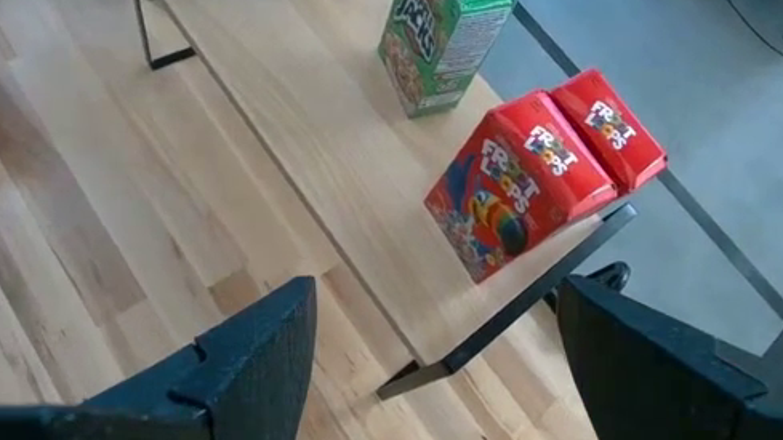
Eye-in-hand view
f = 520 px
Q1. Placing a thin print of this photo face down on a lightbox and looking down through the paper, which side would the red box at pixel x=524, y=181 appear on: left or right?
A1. left

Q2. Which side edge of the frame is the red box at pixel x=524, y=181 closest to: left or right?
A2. right

